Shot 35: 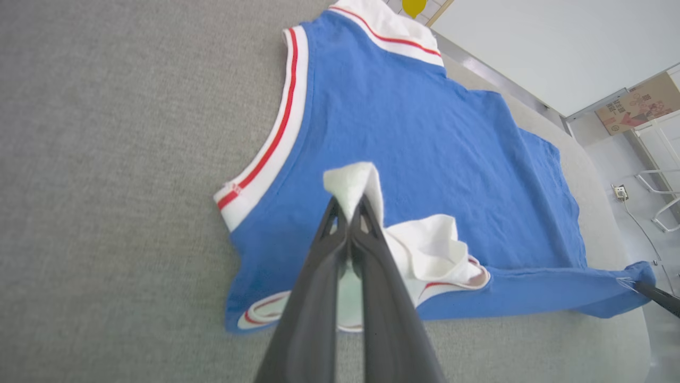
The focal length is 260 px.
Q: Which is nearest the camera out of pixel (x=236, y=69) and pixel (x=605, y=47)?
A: Pixel (x=236, y=69), by the look of it.
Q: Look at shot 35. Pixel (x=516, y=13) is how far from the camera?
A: Pixel (x=516, y=13) sits about 37.2 in away.
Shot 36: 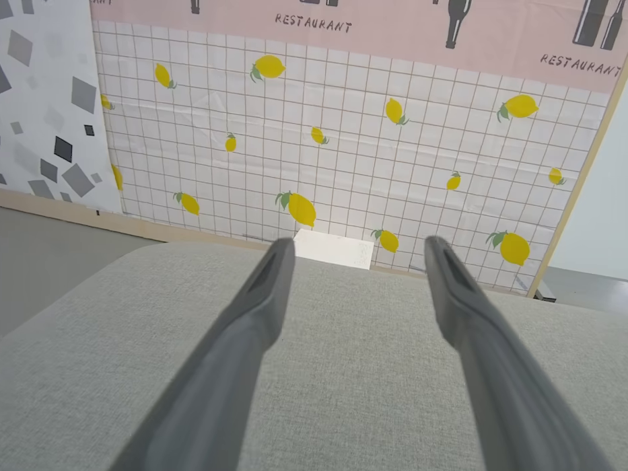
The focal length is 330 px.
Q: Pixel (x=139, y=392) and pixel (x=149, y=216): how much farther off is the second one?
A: 32.6 in more distance.
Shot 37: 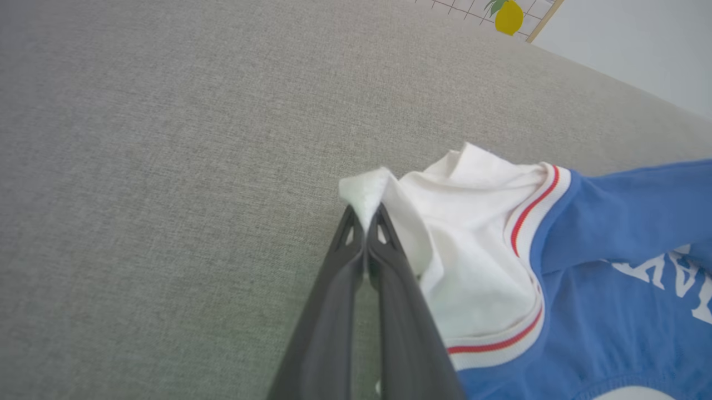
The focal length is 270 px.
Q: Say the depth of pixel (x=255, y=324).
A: Roughly 4.7 in from the viewpoint.
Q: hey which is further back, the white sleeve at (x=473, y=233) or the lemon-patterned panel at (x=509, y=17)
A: Looks like the lemon-patterned panel.
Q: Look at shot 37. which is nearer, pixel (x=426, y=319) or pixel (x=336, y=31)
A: Pixel (x=426, y=319) is nearer.
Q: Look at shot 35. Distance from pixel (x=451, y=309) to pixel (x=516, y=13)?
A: They're about 46.9 in apart.
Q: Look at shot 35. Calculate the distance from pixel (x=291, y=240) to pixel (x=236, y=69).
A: Close to 5.2 in.
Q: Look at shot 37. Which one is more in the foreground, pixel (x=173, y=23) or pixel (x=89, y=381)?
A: Looks like pixel (x=89, y=381).
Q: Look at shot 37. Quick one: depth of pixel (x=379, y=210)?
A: Roughly 3.6 in from the viewpoint.
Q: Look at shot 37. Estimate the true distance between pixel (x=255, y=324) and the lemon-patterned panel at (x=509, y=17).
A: approx 37.3 in
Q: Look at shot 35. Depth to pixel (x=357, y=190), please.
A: Roughly 3.5 in.
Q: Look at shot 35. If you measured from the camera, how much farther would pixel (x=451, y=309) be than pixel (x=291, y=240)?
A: About 1.8 in.
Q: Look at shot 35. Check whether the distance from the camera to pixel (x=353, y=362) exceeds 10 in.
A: No.
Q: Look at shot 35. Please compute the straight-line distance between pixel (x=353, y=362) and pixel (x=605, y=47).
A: Around 62.5 in, point to point.
